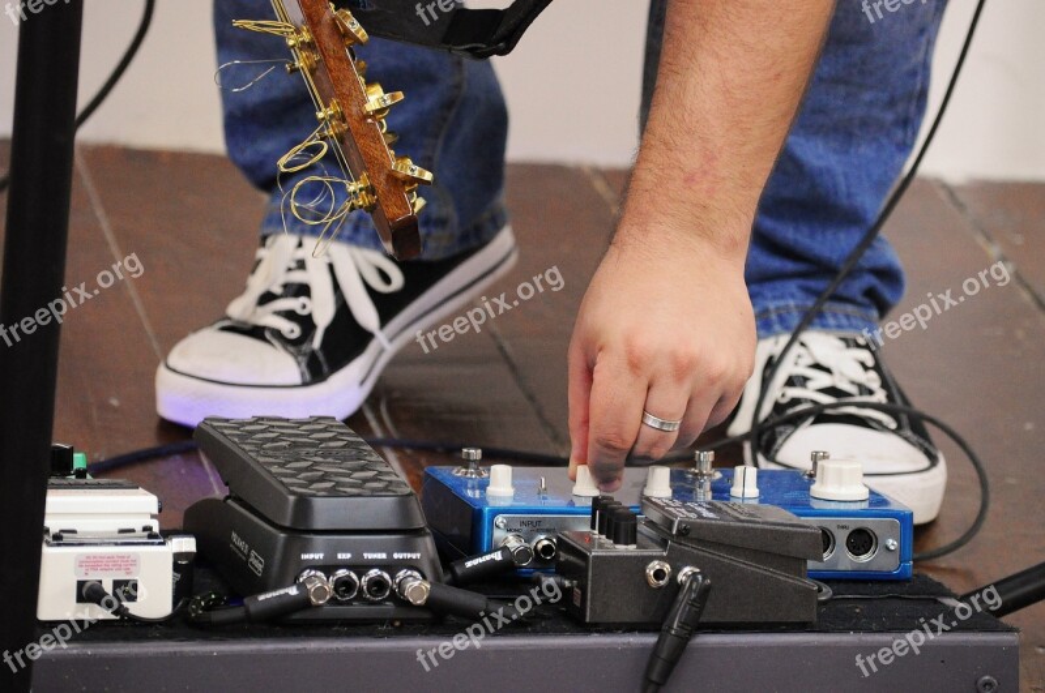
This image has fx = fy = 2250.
How far is the white shoelace at [318, 283] from me, looking through this camera? [feet] -> 4.5 ft
I need the width of the black canvas sneaker at [318, 329]. [feet] -> 0.4 ft
Can u tell how long the white rubber toe cap at [877, 462] is
[feet] -> 0.3 ft
When you look at this photo, can you tell me which of the two, the blue effects pedal at [563, 510] or the black canvas sneaker at [318, 329], is positioned farther away from the camera that took it? -> the black canvas sneaker
Please tell me how long the blue effects pedal at [563, 510] is. [feet] -> 0.7 ft
At what distance from the camera does the white rubber toe cap at [877, 462] appear? [feet] -> 4.1 ft
